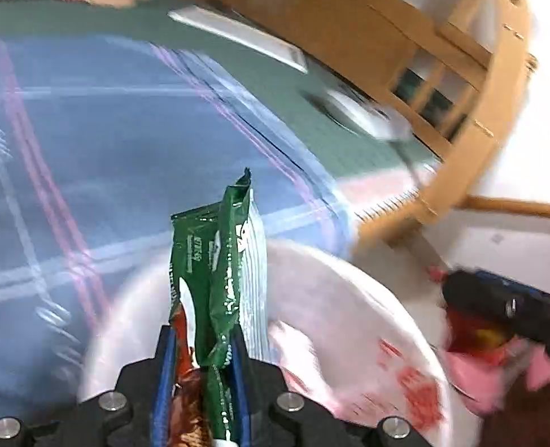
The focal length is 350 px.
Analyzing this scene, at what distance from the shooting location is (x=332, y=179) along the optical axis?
575 millimetres

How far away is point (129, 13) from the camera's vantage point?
2.825ft

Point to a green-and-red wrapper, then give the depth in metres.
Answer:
(214, 356), 0.094 metres

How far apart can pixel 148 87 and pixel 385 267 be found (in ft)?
3.244

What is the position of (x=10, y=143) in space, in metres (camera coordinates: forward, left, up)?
(0.286, 0.276, 0.094)

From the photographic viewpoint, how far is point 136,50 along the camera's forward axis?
61.8cm

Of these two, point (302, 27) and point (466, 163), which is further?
point (302, 27)

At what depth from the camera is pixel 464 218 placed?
124.2cm

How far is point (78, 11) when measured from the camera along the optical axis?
72.8 cm

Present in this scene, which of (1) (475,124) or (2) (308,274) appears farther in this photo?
(1) (475,124)

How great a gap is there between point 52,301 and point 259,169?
32.6 centimetres

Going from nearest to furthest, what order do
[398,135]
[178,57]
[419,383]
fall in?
[419,383], [178,57], [398,135]

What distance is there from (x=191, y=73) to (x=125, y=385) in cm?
66.4

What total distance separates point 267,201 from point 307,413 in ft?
1.200

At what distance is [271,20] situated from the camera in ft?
4.880

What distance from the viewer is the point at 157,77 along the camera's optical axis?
0.556m

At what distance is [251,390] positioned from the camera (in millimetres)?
80

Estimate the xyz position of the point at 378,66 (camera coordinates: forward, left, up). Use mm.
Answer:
(1234, -433, 612)

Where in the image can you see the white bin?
(400, 339)
